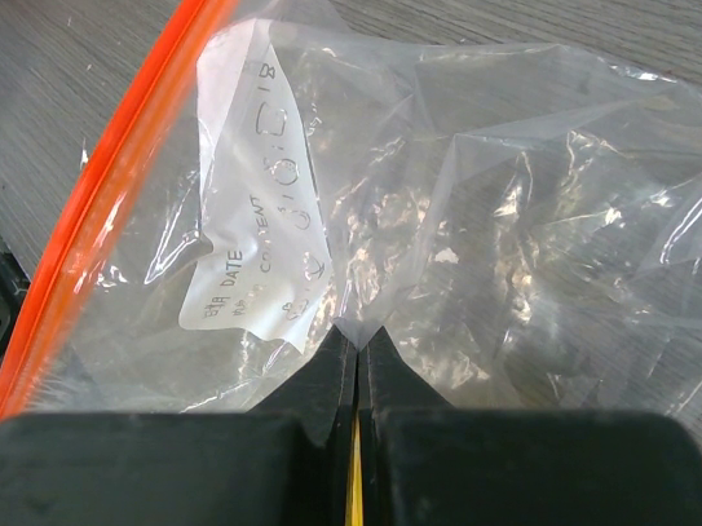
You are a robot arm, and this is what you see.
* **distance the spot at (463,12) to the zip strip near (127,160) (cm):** 16.3
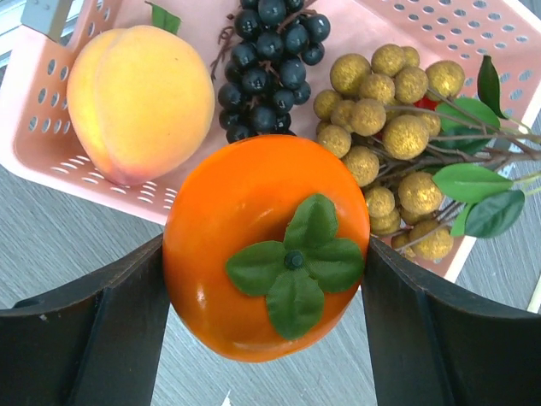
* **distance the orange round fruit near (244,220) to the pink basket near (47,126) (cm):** 14.2
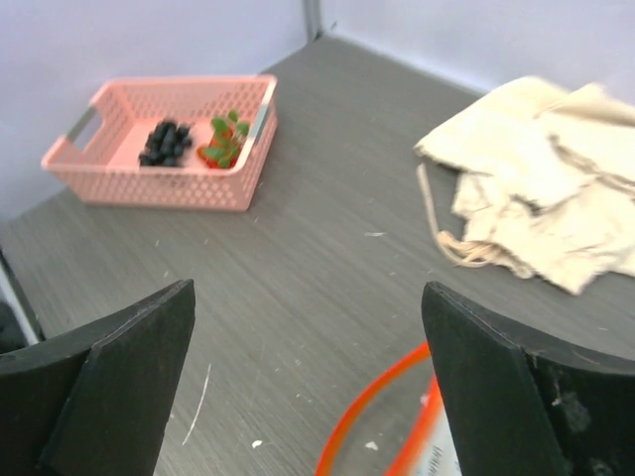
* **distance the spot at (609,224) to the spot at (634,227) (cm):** 2.3
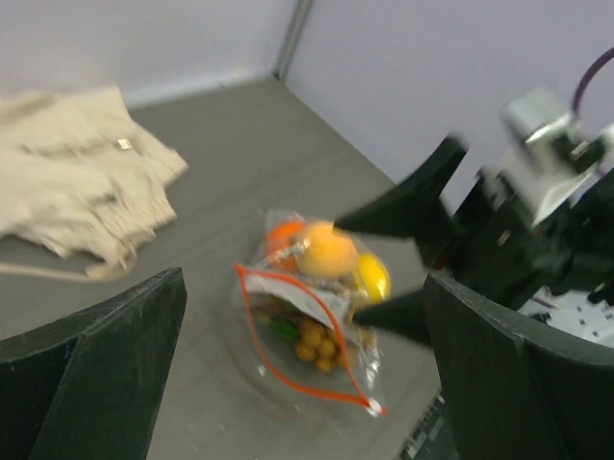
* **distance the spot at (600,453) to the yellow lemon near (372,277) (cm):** 51.9
